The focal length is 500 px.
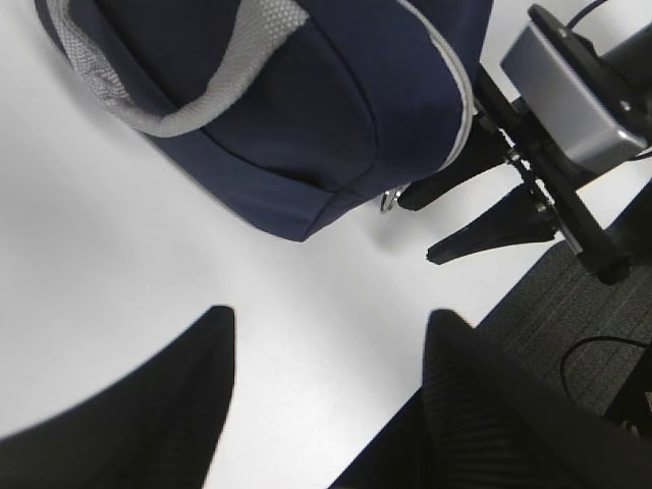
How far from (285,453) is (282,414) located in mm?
21

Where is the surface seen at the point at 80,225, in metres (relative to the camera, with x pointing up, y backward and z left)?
(0.001, -0.266, 0.129)

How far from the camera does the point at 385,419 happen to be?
0.295 metres

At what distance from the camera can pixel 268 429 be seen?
0.278 meters

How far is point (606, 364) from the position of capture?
1107 mm

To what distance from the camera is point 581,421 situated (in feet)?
0.240

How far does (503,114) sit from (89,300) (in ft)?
0.732

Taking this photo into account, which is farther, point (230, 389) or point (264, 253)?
point (264, 253)

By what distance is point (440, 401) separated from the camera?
0.107 m

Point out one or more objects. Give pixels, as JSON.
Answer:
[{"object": "bag", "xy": [295, 122]}]

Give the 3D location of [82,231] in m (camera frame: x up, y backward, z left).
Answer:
(-0.002, -0.265, 0.128)

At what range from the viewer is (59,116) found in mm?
271

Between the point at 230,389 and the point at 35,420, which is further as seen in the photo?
the point at 35,420

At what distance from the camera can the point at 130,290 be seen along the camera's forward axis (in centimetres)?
26.8

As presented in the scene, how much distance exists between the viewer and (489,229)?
23.8cm

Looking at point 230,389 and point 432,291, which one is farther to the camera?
point 432,291

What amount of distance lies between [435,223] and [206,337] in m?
0.247

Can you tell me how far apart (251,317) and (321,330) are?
0.042 m
